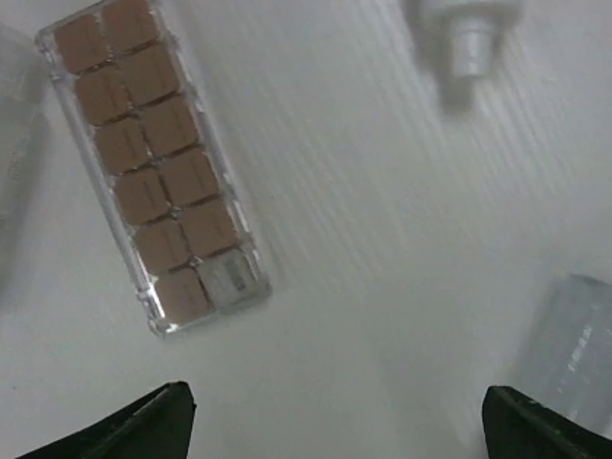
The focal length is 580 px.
Input: Is a left pan the correct fix for the palette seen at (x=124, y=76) being off-centre?
Output: yes
Input: Poking the palette so it moves away from the image's vertical centre line: left or right side?
Output: right
